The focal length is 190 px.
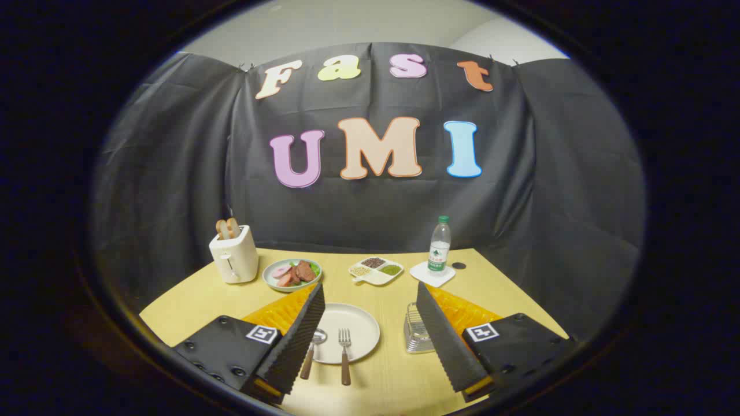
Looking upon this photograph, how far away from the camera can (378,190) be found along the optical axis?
79.0cm

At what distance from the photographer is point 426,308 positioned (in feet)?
0.364

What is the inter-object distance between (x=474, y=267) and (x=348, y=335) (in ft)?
1.741

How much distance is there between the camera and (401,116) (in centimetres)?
70.3

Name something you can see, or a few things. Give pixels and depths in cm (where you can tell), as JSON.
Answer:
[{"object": "small dark disc", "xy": [459, 266], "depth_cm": 65.0}, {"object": "white toaster", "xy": [234, 254], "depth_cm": 47.4}, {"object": "pale round plate", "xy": [352, 326], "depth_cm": 36.5}, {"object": "water bottle", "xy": [439, 245]}, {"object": "spoon", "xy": [312, 348]}, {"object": "wire cutlery holder", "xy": [415, 329]}]

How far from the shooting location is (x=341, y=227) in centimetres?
83.8

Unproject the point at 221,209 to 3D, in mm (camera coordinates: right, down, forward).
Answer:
(-855, -41, 818)

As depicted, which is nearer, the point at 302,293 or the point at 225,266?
the point at 302,293

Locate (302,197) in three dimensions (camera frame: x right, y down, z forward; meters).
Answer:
(-0.320, -0.096, 0.814)

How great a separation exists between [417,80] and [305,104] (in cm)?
54.7

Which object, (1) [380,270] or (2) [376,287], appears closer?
(2) [376,287]

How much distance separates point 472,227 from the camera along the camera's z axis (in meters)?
0.792

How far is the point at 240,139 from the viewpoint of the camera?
2.468ft

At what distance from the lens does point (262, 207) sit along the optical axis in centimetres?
83.5

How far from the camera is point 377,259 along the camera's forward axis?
71.4 cm

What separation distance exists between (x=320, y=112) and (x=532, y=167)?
3.544 ft

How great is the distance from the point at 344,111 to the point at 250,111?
1.844ft

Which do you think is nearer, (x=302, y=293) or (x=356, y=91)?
(x=302, y=293)
